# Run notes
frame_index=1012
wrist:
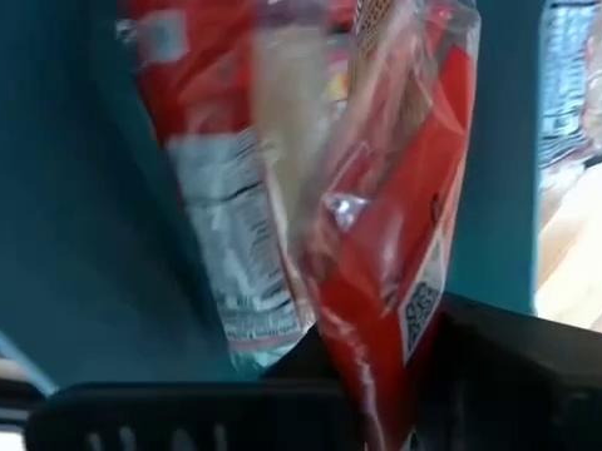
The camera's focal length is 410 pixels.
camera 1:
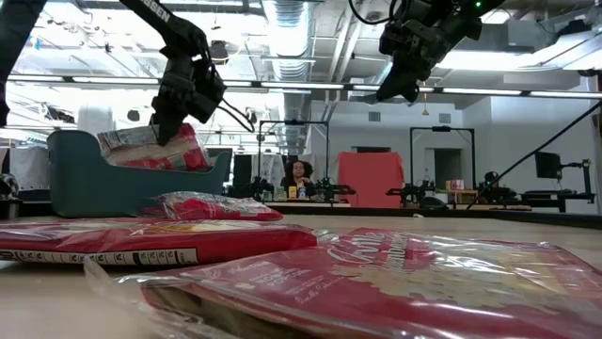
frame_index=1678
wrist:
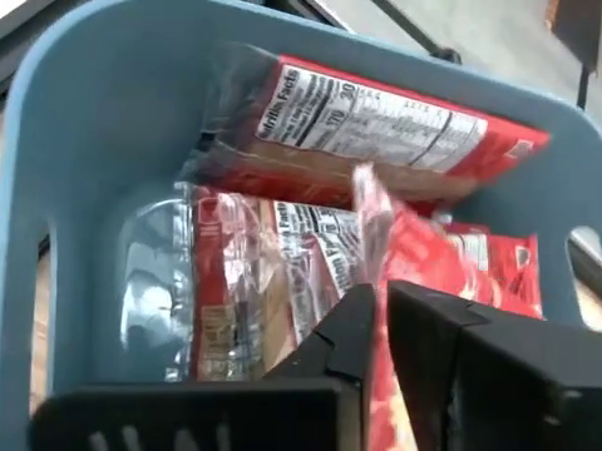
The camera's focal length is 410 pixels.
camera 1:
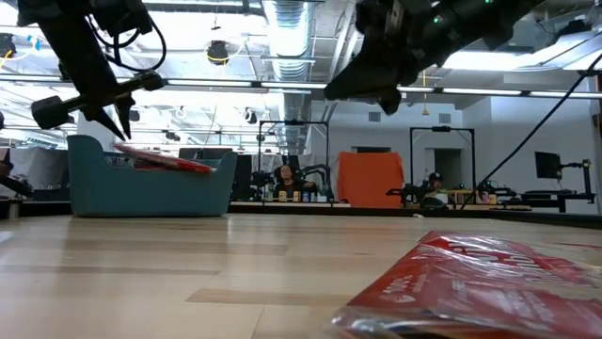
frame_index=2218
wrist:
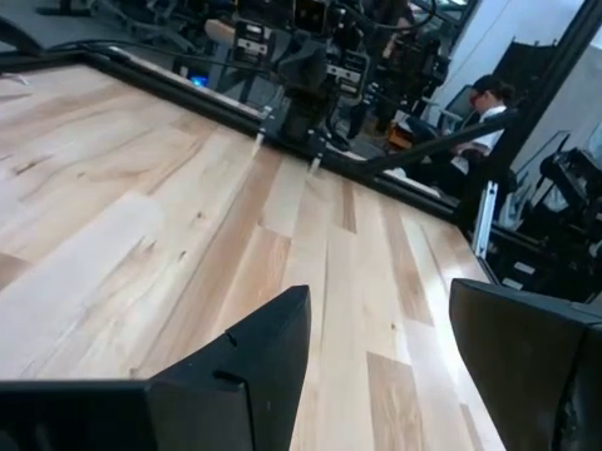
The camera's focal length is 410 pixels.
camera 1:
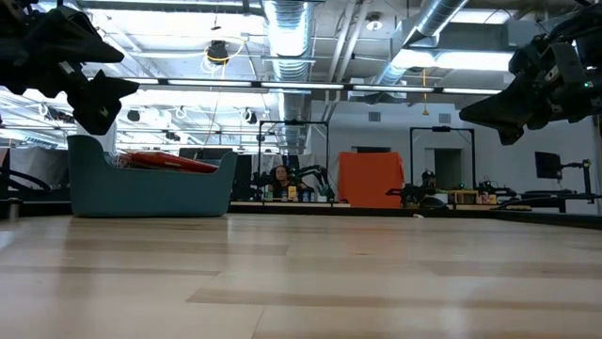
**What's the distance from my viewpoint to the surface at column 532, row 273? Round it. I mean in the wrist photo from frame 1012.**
around 7in

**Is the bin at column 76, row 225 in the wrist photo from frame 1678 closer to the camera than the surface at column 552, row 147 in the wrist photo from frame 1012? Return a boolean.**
true

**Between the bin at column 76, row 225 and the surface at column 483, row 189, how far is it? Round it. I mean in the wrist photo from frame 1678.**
around 9in

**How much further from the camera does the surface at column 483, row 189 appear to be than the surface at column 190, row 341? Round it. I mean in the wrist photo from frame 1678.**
around 2in

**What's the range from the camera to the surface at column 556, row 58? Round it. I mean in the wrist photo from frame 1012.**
around 7in

